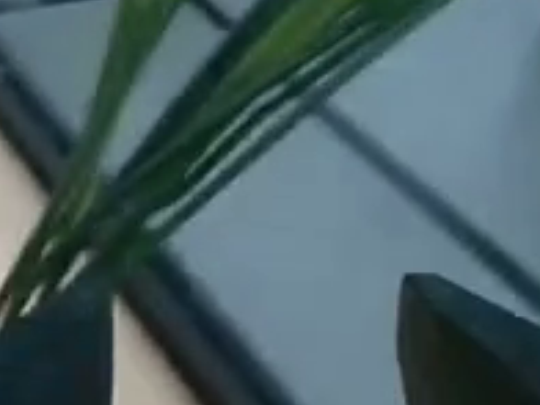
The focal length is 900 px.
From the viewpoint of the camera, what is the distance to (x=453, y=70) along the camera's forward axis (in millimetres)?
2297

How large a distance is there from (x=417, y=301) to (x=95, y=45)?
6.670 feet

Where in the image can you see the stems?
[249, 70]

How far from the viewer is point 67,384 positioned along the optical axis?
78 millimetres

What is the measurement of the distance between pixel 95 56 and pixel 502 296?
1014 millimetres

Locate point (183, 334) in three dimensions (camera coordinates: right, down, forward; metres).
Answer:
(-0.031, 0.045, 0.309)

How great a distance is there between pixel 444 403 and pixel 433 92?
7.058 ft

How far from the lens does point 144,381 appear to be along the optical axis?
303 millimetres

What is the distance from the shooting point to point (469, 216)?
184.3 cm

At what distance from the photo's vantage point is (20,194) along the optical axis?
14.07 inches

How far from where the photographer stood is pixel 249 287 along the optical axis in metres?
1.557

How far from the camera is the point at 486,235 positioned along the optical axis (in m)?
1.805

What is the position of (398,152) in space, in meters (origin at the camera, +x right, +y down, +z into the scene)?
(0.268, -0.110, 1.965)

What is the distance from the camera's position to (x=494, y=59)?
239.0 centimetres
